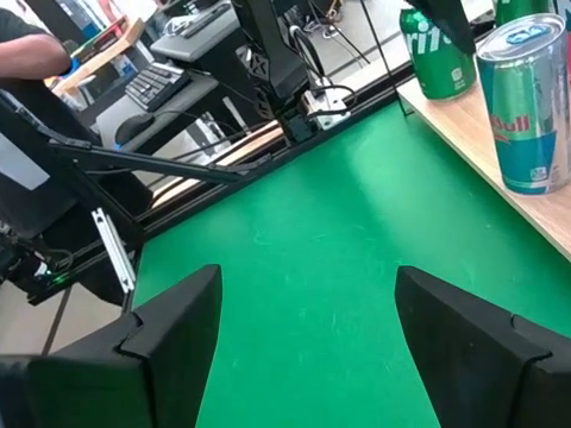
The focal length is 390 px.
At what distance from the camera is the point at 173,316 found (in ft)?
0.233

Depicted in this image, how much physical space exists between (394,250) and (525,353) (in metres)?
0.377

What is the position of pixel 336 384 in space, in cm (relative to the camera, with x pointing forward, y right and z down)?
(35.5, 4.6, 15.7)

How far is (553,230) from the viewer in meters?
0.309

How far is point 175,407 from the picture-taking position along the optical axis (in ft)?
0.237

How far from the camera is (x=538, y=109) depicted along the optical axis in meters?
0.283

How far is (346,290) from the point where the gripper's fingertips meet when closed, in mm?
325

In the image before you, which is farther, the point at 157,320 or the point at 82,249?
the point at 82,249

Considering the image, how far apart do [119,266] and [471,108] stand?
570mm

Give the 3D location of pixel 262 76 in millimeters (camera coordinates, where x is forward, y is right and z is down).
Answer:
(567, -34, -203)

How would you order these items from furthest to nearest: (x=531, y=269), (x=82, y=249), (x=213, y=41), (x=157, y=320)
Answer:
(x=213, y=41), (x=82, y=249), (x=531, y=269), (x=157, y=320)

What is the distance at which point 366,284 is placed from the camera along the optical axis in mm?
415

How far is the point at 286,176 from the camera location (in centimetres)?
63.9

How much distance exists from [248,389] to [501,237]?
0.296 meters

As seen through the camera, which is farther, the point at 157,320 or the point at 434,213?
the point at 434,213

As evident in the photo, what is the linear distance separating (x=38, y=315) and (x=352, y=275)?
2921 millimetres

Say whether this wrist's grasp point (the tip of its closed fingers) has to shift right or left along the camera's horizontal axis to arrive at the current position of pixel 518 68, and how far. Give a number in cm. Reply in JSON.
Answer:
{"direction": "right", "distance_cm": 15.2}

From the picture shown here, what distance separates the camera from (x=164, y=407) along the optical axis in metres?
0.067

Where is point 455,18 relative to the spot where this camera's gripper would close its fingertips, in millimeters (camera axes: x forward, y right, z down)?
(149, 106, -150)

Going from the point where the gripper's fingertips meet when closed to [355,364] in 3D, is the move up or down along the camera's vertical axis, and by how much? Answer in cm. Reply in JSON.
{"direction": "down", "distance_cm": 12.2}

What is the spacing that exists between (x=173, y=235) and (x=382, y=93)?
17.26 inches

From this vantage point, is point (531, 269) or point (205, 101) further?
point (205, 101)

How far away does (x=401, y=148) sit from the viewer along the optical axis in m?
0.544

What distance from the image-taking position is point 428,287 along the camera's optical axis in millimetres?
90

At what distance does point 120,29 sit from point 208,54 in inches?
58.46

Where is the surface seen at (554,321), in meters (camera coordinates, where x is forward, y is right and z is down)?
(0.304, 0.211, 0.084)

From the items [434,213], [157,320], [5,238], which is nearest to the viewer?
[157,320]
